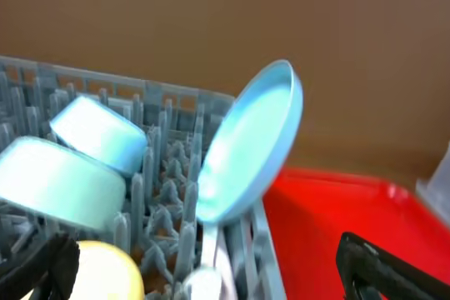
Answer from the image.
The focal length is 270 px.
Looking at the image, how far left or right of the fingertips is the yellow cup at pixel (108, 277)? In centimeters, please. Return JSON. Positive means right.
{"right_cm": -4.6}
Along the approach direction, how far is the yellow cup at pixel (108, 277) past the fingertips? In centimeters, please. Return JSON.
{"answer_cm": 1.6}
